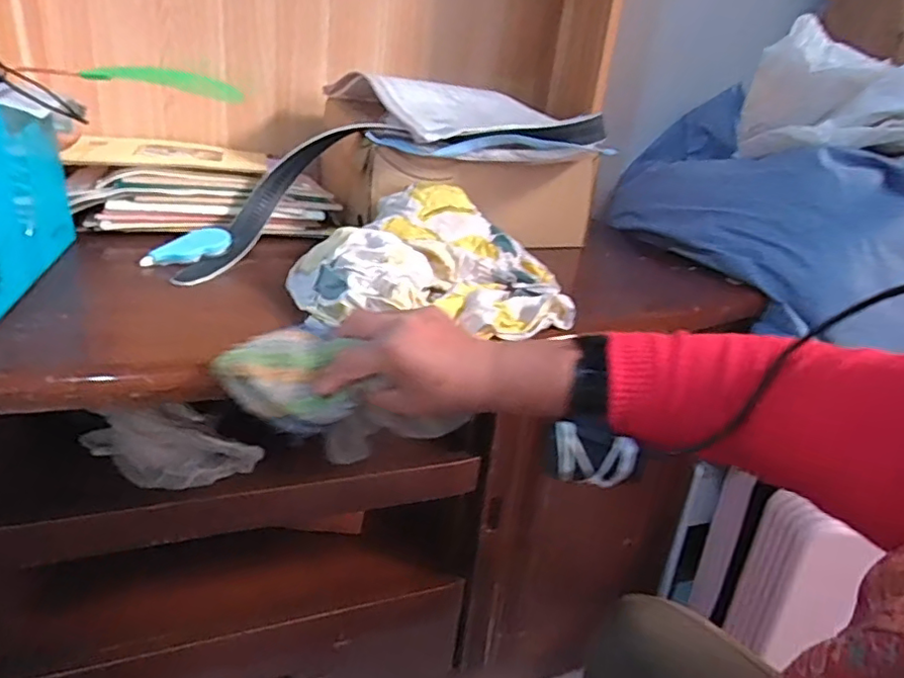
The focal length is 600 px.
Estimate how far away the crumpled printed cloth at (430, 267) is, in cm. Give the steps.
Endpoints: (285, 286), (575, 306)
Actual size: about 29.3 cm
Size in pixels = sqrt((575 - 285)^2 + (306 - 286)^2) = 291 px
Depth = focal length * actual size / size in pixels = 600 * 29.3 / 291 = 60.4 cm
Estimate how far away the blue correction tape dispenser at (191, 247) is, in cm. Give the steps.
Endpoints: (139, 262), (231, 235)
Actual size: about 10.7 cm
Size in pixels = sqrt((231 - 139)^2 + (262 - 235)^2) = 96 px
Depth = focal length * actual size / size in pixels = 600 * 10.7 / 96 = 66.9 cm
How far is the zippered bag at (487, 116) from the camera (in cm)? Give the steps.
Endpoints: (326, 96), (606, 133)
Actual size: about 38.3 cm
Size in pixels = sqrt((606 - 326)^2 + (133 - 96)^2) = 282 px
Depth = focal length * actual size / size in pixels = 600 * 38.3 / 282 = 81.5 cm
